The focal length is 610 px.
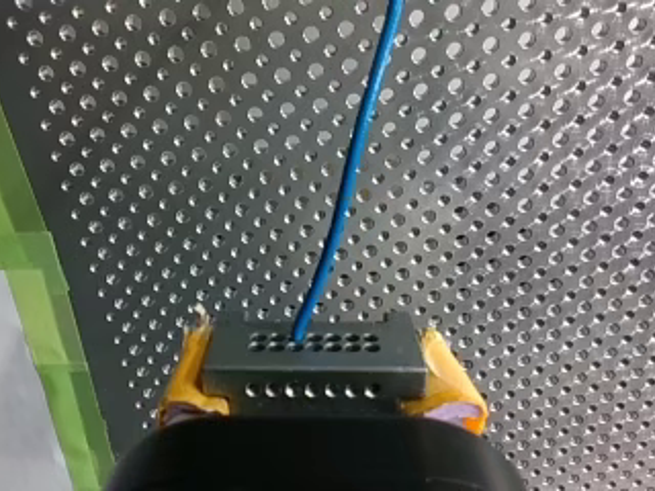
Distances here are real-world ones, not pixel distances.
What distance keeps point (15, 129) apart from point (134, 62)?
0.090 m

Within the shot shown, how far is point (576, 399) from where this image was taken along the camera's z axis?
467 millimetres

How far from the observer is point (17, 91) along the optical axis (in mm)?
372

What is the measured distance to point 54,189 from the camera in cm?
39.8

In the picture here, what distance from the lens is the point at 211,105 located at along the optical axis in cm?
37.4

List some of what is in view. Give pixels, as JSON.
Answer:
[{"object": "blue cable", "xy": [351, 185]}, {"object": "dark grey connector", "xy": [316, 356]}]

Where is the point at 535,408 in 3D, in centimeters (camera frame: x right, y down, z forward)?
(15.6, 12.3, 46.9)

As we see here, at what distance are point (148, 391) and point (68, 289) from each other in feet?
0.337

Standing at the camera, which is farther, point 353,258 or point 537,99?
point 353,258

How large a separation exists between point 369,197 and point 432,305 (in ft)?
0.302

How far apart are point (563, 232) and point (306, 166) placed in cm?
17.4

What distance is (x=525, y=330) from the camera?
43.9 centimetres

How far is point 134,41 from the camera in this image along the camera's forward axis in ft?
1.179

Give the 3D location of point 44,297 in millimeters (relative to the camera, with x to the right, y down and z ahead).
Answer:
(-202, 37, 434)

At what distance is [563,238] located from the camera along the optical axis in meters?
0.409

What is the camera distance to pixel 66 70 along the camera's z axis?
0.366m

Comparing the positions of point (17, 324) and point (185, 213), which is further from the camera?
point (17, 324)
